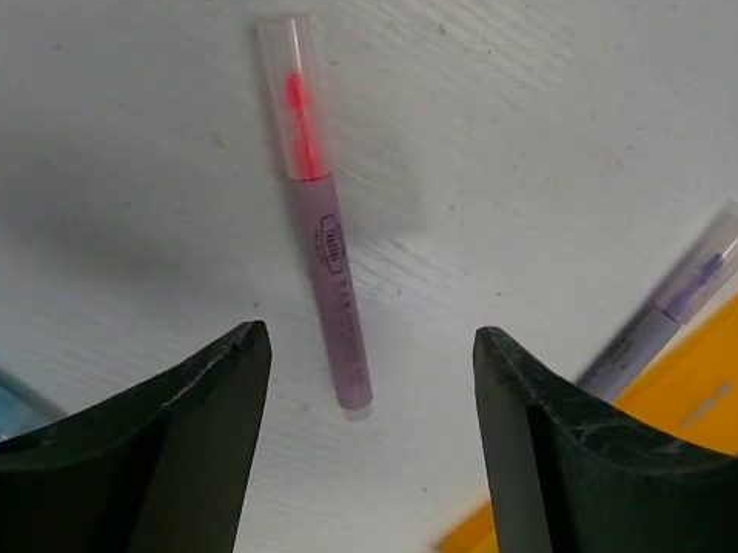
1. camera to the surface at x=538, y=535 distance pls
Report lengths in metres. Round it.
roughly 0.08 m
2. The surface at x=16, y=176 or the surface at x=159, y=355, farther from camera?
the surface at x=159, y=355
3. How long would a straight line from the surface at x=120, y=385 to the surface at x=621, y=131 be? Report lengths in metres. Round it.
roughly 0.17 m
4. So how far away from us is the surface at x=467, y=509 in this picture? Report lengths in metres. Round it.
roughly 0.23 m
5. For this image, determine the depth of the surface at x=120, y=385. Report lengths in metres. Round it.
roughly 0.18 m
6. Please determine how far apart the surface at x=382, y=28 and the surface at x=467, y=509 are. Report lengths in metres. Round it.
roughly 0.18 m
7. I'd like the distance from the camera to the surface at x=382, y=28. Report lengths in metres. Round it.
roughly 0.15 m
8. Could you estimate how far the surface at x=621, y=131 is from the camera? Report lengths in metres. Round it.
roughly 0.18 m
